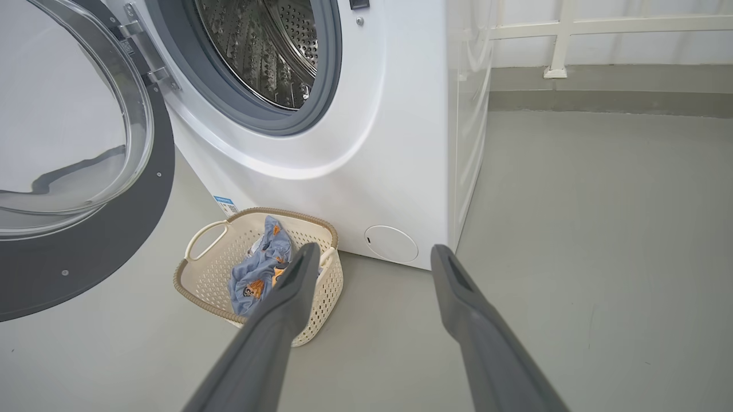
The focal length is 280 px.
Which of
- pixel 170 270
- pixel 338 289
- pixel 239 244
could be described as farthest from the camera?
pixel 170 270

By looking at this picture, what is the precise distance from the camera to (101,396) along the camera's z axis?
468 millimetres

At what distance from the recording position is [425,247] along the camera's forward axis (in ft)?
1.58

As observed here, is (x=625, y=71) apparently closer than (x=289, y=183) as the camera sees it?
No

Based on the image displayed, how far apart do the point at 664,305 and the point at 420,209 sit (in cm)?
40.1

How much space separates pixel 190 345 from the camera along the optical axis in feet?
1.72

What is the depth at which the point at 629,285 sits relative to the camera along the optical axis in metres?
0.45

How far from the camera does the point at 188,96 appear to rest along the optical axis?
0.50 meters

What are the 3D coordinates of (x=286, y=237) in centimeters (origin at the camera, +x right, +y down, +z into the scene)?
(-16.3, 6.9, 57.9)

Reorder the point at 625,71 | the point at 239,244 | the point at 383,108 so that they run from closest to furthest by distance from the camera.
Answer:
the point at 383,108
the point at 239,244
the point at 625,71

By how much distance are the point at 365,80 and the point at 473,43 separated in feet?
0.53

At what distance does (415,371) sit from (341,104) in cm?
39.7

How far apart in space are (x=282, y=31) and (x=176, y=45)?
0.630 ft

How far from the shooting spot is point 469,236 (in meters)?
0.59

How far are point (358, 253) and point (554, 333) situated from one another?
0.35 metres

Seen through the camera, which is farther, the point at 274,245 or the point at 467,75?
the point at 274,245

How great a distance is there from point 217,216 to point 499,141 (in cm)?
86.6

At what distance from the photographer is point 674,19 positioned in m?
0.72

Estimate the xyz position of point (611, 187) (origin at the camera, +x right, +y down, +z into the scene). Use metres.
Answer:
(0.547, -0.035, 0.618)

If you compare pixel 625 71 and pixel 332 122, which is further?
pixel 625 71

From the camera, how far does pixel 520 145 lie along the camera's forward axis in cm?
80.9

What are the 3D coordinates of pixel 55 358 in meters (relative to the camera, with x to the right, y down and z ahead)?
(-0.651, 0.324, 0.551)

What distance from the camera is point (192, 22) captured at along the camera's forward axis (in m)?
0.44
